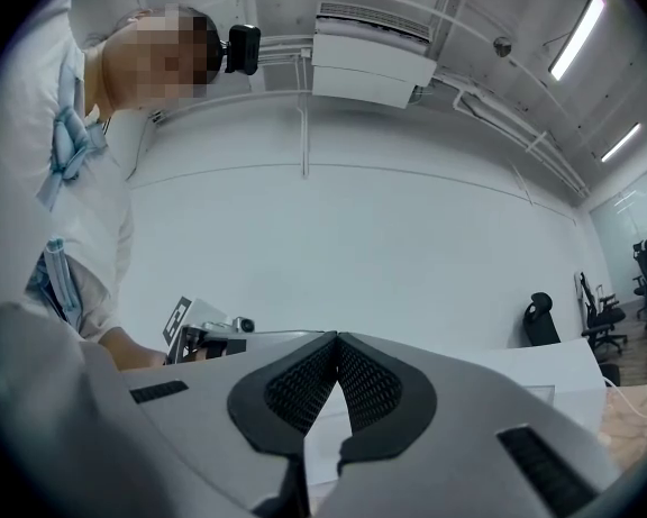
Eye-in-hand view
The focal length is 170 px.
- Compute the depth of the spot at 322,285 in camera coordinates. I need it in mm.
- Depth: 818 mm.
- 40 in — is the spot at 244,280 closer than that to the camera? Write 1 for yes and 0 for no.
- 1
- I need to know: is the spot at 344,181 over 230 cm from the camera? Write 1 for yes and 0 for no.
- 0
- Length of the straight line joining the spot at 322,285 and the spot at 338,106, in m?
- Roughly 1.719 m in a straight line.
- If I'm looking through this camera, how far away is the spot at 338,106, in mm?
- Estimated at 1314 mm.
